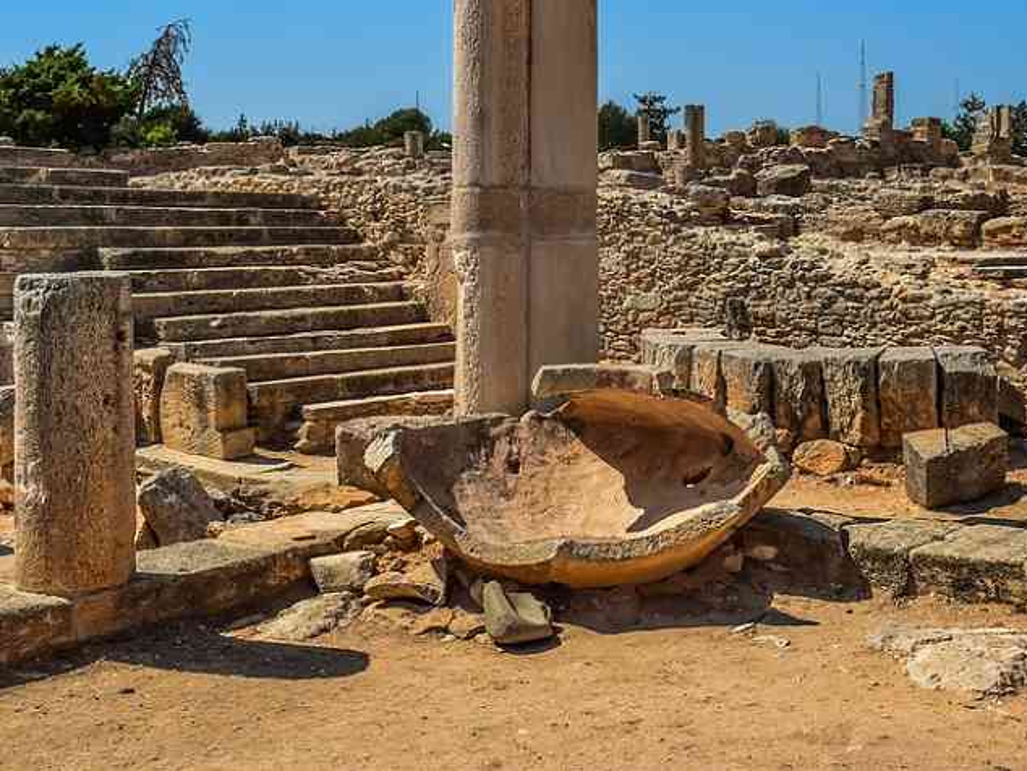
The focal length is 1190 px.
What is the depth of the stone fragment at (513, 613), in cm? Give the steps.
Opposite edges: (481, 614), (552, 614)
True size ≈ 29.2 cm
Apparent size = 552 - 481 = 71 px
Depth = focal length × true size / apparent size = 1190 × 29.2 / 71 = 489.4 cm
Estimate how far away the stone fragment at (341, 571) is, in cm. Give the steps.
Opposite edges: (309, 571), (375, 568)
True size ≈ 31.3 cm
Apparent size = √((375 - 309)² + (571 - 568)²) = 66 px
Depth = focal length × true size / apparent size = 1190 × 31.3 / 66 = 564.3 cm
